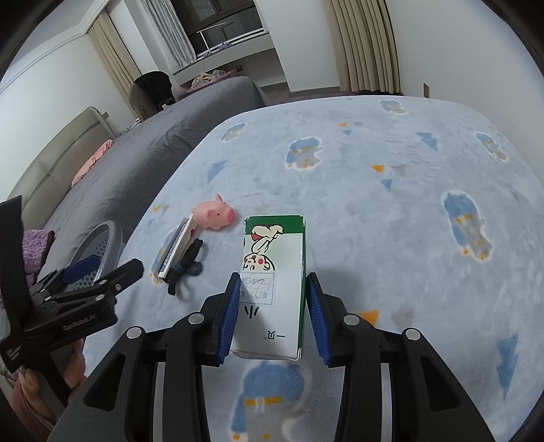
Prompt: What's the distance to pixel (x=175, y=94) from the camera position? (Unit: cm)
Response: Depth: 200.5cm.

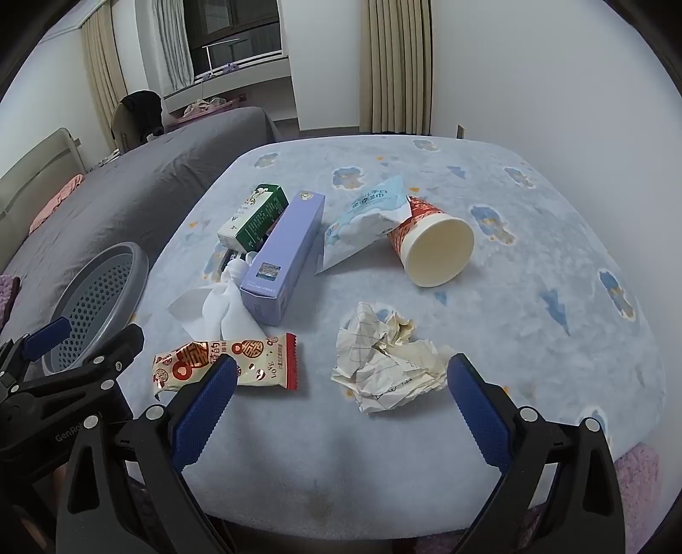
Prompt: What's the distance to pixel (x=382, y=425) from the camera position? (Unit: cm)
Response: Depth: 16.4cm.

